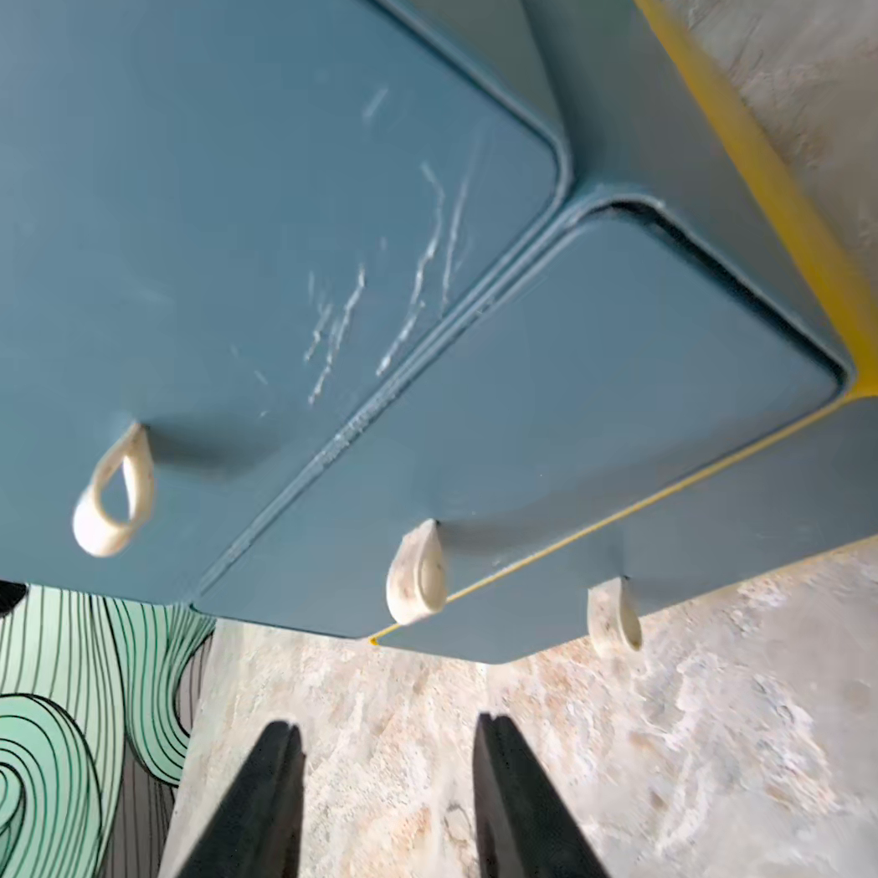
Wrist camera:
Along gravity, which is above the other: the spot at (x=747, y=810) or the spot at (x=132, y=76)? spot at (x=132, y=76)
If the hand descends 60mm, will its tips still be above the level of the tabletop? Yes.
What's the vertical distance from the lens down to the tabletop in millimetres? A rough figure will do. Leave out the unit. 193
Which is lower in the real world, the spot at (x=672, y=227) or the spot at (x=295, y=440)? spot at (x=672, y=227)
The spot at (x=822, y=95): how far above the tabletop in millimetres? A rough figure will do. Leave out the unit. 0
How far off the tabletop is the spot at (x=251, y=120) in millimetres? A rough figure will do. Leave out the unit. 188
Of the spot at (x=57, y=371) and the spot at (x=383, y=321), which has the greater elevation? spot at (x=57, y=371)
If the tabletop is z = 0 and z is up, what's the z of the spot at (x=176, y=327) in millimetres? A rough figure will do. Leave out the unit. 186
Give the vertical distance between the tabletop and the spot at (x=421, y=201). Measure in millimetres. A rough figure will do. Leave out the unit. 167
